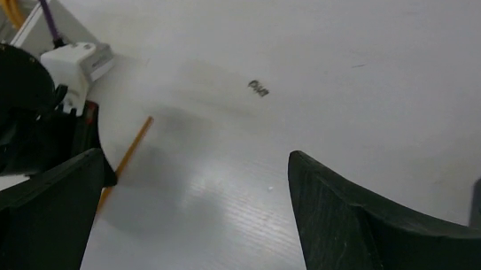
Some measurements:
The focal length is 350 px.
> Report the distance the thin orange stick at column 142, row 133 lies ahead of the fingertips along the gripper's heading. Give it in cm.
18.7 centimetres.
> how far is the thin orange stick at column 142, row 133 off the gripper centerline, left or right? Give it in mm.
81 millimetres left.
